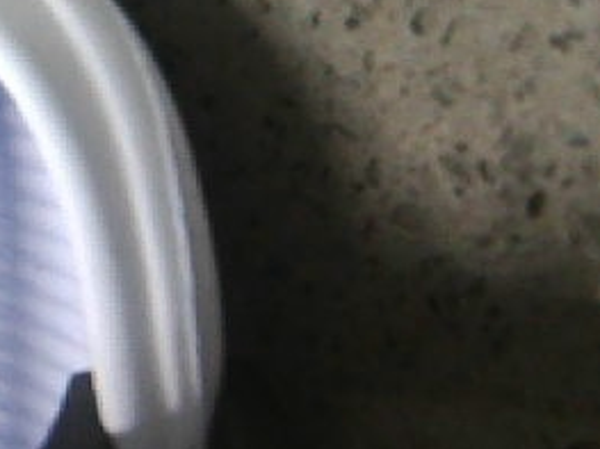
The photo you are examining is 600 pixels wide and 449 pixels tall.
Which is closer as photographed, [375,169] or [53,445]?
[53,445]

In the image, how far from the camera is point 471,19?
0.363 ft

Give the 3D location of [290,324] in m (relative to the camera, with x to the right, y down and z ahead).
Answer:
(-0.001, 0.011, 0.130)

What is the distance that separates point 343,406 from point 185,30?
4.8 centimetres

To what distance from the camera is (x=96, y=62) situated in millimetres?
117

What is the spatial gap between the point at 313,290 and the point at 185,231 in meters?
0.022

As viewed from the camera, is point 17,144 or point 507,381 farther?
point 17,144

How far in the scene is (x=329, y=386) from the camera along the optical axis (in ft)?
0.418

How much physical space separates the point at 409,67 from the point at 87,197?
1.40 inches

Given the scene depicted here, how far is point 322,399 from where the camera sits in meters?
0.128

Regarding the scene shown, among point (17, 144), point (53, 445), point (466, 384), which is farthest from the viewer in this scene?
point (17, 144)

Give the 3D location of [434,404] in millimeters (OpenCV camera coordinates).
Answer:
(14, 18, 119)

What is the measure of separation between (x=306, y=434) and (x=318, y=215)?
0.083 ft

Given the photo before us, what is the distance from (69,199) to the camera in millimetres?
108

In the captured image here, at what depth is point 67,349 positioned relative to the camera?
0.143 meters

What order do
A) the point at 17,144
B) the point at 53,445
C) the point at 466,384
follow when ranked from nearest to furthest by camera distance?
the point at 53,445 < the point at 466,384 < the point at 17,144

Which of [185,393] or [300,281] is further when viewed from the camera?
[300,281]

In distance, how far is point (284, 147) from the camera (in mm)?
127

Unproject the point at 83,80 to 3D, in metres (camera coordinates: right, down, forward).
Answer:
(-0.023, -0.015, 0.116)

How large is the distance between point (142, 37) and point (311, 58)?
2.8cm

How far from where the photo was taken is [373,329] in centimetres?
12.2

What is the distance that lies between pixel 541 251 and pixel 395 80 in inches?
0.90

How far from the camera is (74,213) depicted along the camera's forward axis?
0.107 meters
